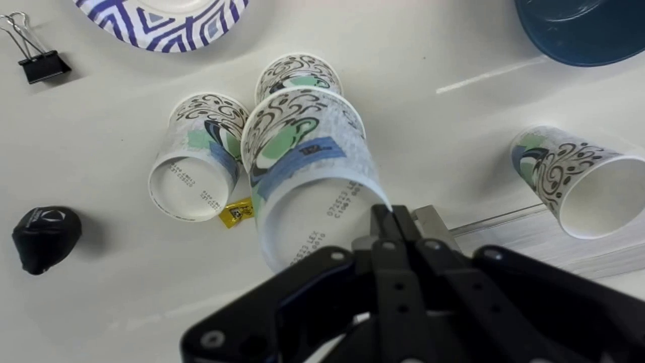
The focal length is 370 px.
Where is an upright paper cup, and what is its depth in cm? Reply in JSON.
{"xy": [576, 173], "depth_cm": 32.4}
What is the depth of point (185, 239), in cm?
44.5
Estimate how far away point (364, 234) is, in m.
0.175
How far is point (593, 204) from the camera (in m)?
0.362
